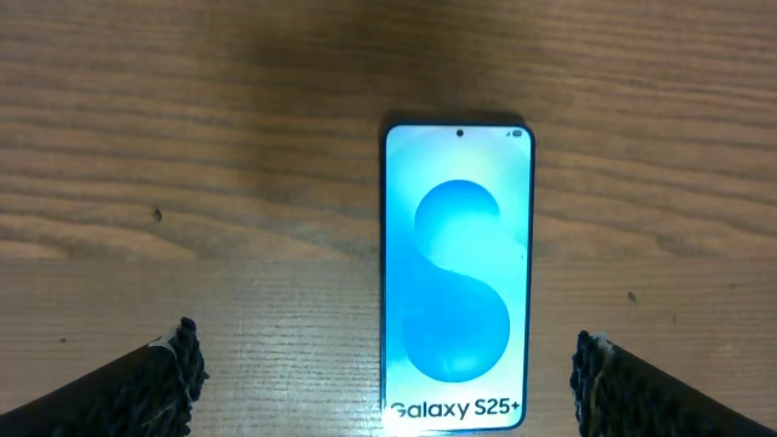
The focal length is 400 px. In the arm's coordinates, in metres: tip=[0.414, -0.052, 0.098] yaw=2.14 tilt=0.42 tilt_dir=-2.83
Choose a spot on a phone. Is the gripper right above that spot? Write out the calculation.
Phone: pixel (460, 279)
Where the gripper would land: (365, 275)
Offset right in the picture ≈ 0.046 m
Offset up in the picture ≈ -0.001 m
Picture right, in the arm's axes = (cos(yaw), sin(yaw)) = (cos(2.14), sin(2.14)) = (-0.539, 0.842)
Picture up, in the arm's axes = (-sin(yaw), cos(yaw)) = (-0.842, -0.539)
Move = offset right × picture right + offset up × picture up = 0.046 × (-0.539, 0.842) + (-0.001) × (-0.842, -0.539) = (-0.024, 0.039) m
Goal = tip + move = (0.414, -0.052) + (-0.024, 0.039) = (0.390, -0.013) m
Distance to move = √((-0.024)² + 0.039²) = 0.046 m
Lined up (within 0.02 m)? 0.046 ≥ 0.02, so no
